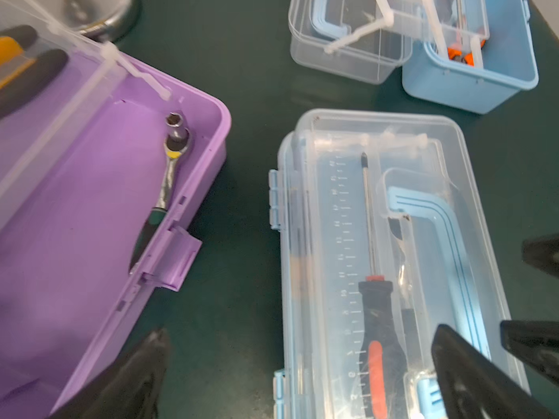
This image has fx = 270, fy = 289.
Query: How far left or right should I steer the arm to line up with the purple toolbox at pixel <87, 229> in m? Round it.
Result: Best guess: 0.21 metres to the left.
Query: From the fingertips, how far forward (along the gripper axis) is the purple toolbox at pixel <87, 229> in m? Round it.
Result: Approximately 0.15 metres.
